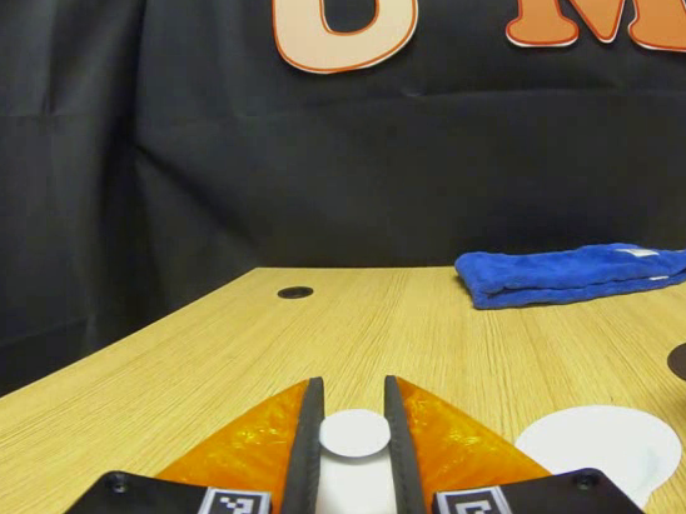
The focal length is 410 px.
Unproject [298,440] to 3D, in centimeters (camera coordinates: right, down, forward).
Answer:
(-1.3, 6.1, 10.5)

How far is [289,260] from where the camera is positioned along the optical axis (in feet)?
2.471

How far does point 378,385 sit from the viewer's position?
0.352 m

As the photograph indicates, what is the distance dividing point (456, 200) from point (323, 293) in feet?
0.882

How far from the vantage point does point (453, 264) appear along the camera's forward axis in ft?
2.194

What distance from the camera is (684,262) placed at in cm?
42.4

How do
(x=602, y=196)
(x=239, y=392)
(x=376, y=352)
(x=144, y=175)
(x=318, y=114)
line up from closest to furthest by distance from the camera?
(x=239, y=392) < (x=376, y=352) < (x=602, y=196) < (x=318, y=114) < (x=144, y=175)

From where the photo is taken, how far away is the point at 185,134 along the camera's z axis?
2.387 ft

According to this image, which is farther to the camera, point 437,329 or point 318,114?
point 318,114

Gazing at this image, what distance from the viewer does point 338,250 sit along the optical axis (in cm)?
71.5

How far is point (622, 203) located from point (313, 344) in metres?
0.531

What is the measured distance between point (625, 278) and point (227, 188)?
27.61 inches

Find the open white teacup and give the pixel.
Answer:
(600, 448)

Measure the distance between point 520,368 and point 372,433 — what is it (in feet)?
0.964

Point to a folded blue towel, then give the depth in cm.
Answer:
(575, 272), 48.6 cm

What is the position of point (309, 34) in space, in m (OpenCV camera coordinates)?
(-0.061, -0.446, 0.607)

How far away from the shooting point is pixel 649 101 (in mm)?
449

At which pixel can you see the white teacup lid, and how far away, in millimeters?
(353, 438), 112 millimeters

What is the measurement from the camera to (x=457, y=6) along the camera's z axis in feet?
1.660

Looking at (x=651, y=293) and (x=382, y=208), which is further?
(x=382, y=208)

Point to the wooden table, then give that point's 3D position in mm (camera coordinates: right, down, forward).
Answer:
(147, 382), at (-188, 144, 341)
